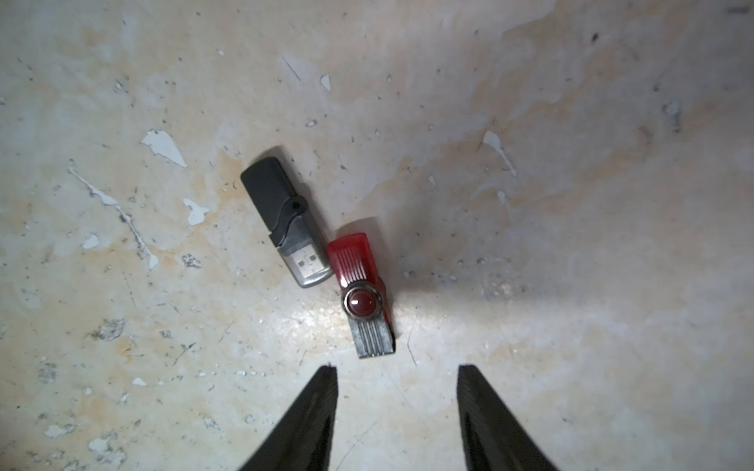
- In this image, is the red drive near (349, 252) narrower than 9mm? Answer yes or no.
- No.
